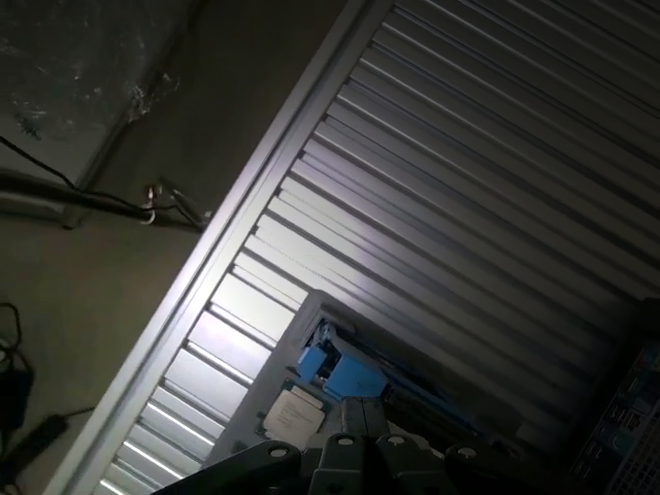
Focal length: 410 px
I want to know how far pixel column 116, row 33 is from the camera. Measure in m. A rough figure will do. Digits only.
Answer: 1.03
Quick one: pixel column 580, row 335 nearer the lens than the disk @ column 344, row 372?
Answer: no
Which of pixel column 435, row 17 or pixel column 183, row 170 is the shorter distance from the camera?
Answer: pixel column 435, row 17
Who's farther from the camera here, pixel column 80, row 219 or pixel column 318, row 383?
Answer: pixel column 80, row 219
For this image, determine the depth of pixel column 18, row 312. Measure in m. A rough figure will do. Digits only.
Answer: 1.20
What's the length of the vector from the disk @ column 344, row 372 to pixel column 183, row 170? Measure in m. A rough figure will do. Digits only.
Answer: 1.13
